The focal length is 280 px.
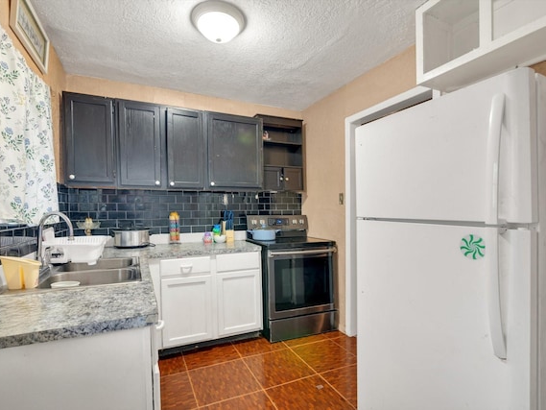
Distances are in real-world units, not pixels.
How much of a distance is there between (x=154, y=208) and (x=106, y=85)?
1.19m

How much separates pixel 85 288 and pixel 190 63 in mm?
1836

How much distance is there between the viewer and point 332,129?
9.41 ft

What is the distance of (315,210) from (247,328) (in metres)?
1.43

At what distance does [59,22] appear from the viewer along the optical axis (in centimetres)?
169

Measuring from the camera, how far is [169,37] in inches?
73.5

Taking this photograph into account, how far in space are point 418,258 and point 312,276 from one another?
158cm

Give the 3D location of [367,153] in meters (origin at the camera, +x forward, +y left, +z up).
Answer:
(1.46, -0.49, 0.27)

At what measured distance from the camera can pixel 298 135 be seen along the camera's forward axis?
330 centimetres

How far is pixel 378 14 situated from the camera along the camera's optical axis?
1.71 metres

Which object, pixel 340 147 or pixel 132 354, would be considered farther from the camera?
pixel 340 147

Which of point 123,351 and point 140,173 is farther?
point 140,173

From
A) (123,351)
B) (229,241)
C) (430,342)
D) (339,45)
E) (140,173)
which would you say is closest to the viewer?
(123,351)

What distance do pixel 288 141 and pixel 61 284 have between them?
101 inches

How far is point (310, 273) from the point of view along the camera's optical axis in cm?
268

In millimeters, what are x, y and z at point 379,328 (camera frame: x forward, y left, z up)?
(1389, -519, -607)

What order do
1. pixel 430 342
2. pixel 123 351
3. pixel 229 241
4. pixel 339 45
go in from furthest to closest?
1. pixel 229 241
2. pixel 339 45
3. pixel 430 342
4. pixel 123 351

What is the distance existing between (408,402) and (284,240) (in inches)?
68.6

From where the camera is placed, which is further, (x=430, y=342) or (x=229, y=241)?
(x=229, y=241)

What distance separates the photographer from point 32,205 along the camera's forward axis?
1.42 m

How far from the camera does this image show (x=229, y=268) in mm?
2441

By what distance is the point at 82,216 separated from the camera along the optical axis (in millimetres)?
2421

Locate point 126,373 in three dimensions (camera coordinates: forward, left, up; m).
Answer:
(0.87, 0.47, -0.54)
